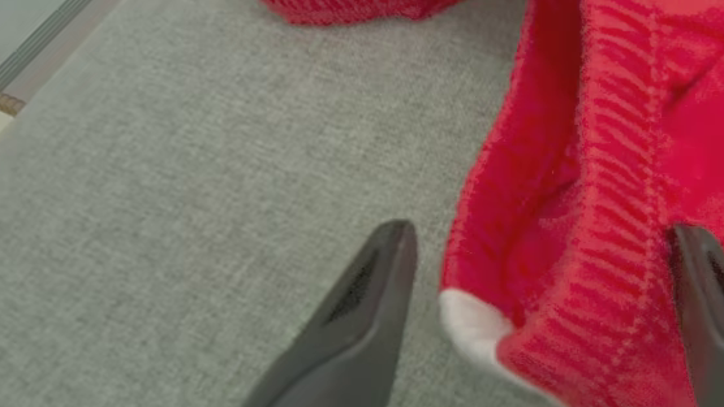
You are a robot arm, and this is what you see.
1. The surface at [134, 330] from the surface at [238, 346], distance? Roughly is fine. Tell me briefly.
Measured in 3D, the distance from the surface at [134, 330] to the surface at [238, 346] is 1 inch.
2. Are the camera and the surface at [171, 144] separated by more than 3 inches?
yes
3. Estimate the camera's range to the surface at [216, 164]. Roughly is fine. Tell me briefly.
The distance between the lens and the surface at [216, 164] is 6 inches.
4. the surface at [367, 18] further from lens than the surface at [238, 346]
yes
